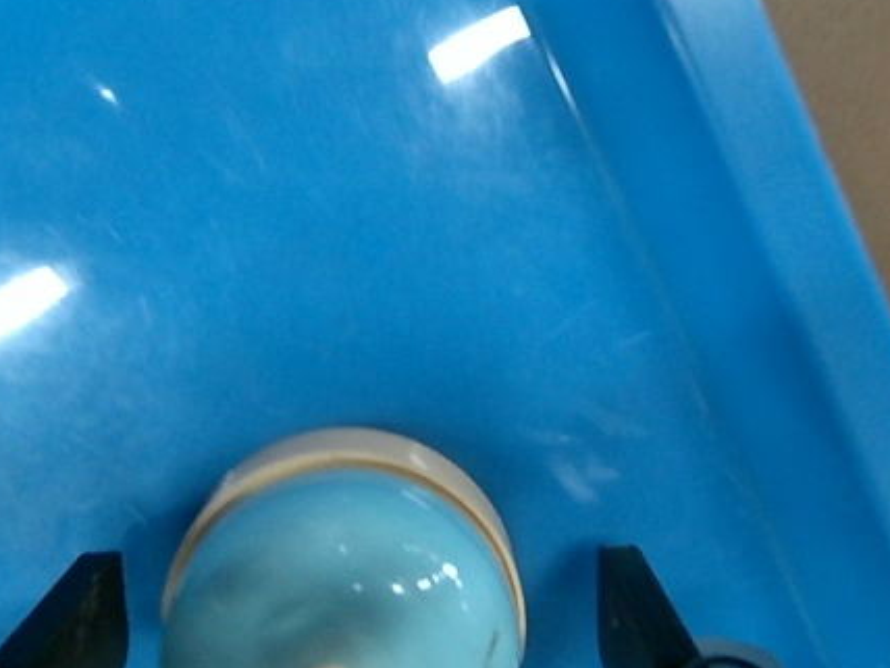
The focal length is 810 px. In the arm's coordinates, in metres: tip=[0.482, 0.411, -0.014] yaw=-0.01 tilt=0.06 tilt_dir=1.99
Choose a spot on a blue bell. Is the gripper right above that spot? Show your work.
Blue bell: at (346, 592)
Going straight down, the gripper lands at: (361, 564)
Error right in the image ≈ 0.002 m
Error up in the image ≈ 0.016 m (measured parallel to the ground, though from here the point appears below the landing spot)
Image right, in the arm's axes = (cos(yaw), sin(yaw)) = (cos(-0.01), sin(-0.01)) = (1.000, -0.010)
Image up, in the arm's axes = (-sin(yaw), cos(yaw)) = (0.010, 1.000)
Move = error right × image right + error up × image up = 0.002 × (1.000, -0.010) + 0.016 × (0.010, 1.000) = (0.002, 0.016) m
New position = tip + move = (0.482, 0.411) + (0.002, 0.016) = (0.484, 0.427) m
Distance to move = √(0.002² + 0.016²) = 0.016 m
Lined up (within 0.02 m)? 0.016 < 0.02, so yes
